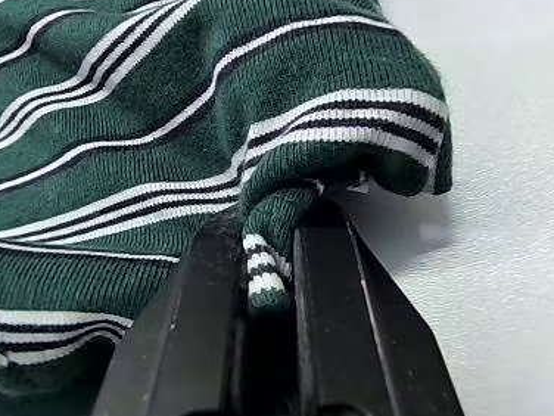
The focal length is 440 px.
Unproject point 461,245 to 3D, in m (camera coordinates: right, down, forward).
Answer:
(0.039, 0.008, 0.099)

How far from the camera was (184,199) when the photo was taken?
0.099 meters

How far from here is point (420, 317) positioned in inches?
2.49

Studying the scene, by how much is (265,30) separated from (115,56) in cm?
4.1

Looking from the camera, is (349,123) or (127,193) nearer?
(349,123)

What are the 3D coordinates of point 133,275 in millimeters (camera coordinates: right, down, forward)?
(-28, 13, 85)

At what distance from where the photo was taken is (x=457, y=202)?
101 mm

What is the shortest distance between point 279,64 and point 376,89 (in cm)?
1.8

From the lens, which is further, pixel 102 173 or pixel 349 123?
pixel 102 173

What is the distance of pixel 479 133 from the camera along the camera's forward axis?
104 mm

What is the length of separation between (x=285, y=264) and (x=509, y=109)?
69mm

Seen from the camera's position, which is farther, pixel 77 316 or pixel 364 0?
pixel 364 0

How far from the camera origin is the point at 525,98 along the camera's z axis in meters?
0.104

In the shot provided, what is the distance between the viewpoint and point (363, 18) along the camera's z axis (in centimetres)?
8.0

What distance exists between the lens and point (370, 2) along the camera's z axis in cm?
11.4

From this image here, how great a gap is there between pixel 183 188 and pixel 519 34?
0.284ft

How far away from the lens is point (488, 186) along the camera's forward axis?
101 mm

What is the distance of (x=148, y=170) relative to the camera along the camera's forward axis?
0.102m

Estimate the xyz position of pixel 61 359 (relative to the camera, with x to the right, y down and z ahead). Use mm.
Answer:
(-38, 27, 78)

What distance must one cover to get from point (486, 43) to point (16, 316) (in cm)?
11.6

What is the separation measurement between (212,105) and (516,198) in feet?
0.223
